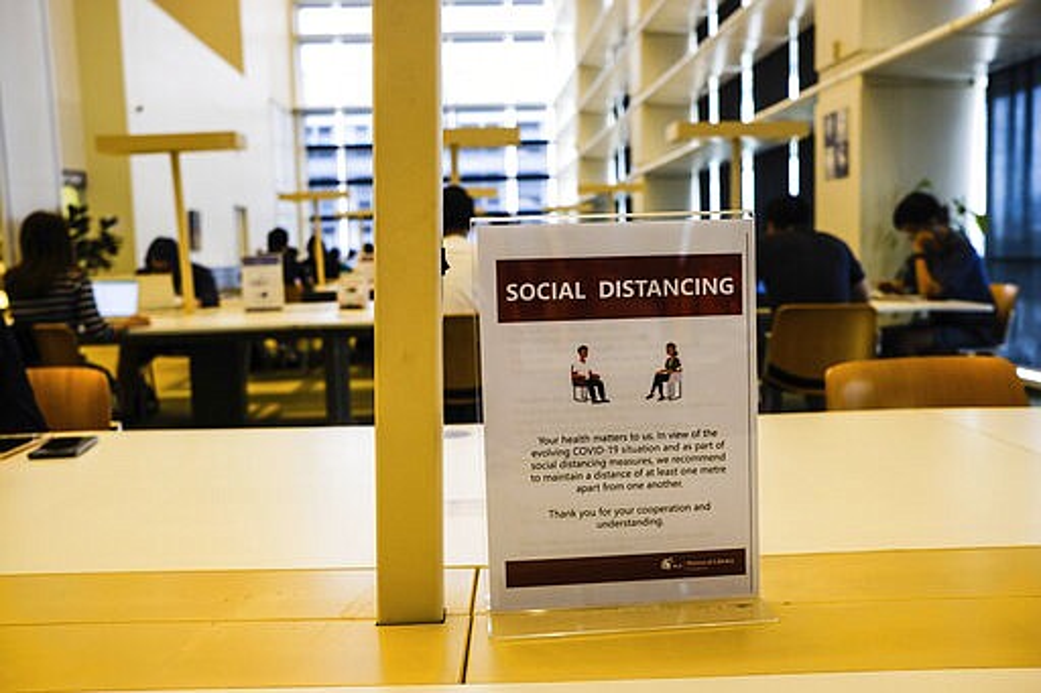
[INFO] the wooden chair at <926, 383> distance from viewpoint: 8.3 ft
